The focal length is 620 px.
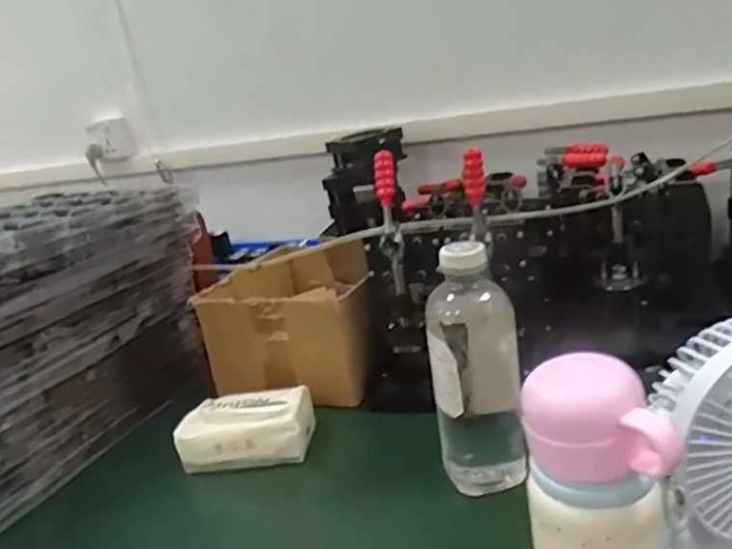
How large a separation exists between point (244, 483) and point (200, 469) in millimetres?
54

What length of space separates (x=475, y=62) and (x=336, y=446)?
1.161 m

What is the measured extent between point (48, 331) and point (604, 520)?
0.620 meters

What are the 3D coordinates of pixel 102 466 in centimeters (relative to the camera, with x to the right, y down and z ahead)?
(-31.2, 22.7, 72.8)

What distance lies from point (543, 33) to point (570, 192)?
0.848m

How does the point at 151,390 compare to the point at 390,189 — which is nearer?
the point at 390,189

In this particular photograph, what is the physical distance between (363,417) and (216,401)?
0.178 m

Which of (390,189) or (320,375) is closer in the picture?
(390,189)

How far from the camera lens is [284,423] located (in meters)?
0.671

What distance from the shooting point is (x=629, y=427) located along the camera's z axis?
12.29 inches

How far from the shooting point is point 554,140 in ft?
3.436

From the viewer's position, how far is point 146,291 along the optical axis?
2.778 ft

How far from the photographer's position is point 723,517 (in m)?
0.405

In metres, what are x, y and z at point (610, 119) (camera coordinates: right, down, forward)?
(0.401, -0.254, 1.010)

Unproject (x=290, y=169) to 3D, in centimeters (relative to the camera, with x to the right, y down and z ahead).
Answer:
(-16.5, -22.9, 134.6)

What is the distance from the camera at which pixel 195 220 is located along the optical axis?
3.056 ft

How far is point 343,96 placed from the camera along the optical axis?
1878mm

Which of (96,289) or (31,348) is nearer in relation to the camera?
(31,348)

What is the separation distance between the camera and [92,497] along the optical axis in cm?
69.0

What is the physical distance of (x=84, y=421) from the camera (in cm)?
75.7

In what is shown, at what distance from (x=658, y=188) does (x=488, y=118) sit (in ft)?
1.148

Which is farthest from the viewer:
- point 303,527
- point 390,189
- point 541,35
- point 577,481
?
point 541,35

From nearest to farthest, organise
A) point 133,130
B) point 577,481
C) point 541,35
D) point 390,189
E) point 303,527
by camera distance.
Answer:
1. point 577,481
2. point 303,527
3. point 390,189
4. point 133,130
5. point 541,35
